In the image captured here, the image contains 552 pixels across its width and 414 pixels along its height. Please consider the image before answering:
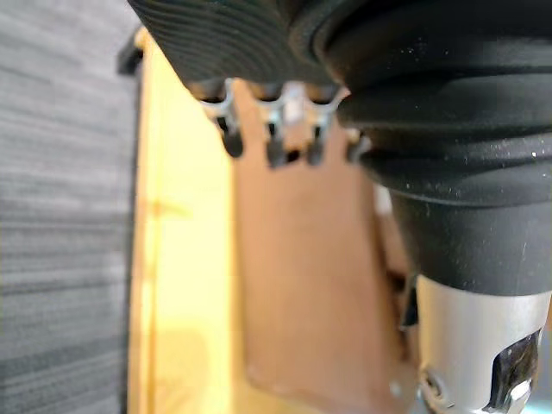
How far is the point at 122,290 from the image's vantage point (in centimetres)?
52.0

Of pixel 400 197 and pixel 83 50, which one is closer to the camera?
pixel 400 197

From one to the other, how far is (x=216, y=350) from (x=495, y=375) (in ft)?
1.48

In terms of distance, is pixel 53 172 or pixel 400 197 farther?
pixel 53 172

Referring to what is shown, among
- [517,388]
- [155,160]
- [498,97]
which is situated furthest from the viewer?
[155,160]

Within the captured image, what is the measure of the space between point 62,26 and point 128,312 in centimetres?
57.4

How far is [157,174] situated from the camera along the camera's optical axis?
0.41 metres

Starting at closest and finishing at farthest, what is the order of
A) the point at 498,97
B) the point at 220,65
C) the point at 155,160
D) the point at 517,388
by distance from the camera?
the point at 498,97 → the point at 517,388 → the point at 220,65 → the point at 155,160

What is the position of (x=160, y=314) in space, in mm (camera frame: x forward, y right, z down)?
(386, -181, 146)

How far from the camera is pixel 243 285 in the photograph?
478 mm

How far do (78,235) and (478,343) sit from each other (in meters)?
0.59

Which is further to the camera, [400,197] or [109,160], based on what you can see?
[109,160]

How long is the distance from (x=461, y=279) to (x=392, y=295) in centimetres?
27.6

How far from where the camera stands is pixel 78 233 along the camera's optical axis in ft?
1.56

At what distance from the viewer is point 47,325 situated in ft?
1.41

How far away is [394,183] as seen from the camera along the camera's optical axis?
6.6cm

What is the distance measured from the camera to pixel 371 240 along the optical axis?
335mm

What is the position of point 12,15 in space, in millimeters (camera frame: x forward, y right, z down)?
(435, -474, -351)

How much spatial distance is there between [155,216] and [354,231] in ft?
0.98

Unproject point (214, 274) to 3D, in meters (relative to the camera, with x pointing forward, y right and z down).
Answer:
(0.457, -0.121, 0.104)

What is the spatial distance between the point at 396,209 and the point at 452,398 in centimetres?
6.0

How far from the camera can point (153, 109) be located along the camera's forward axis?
1.399ft

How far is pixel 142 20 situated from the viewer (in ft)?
0.25
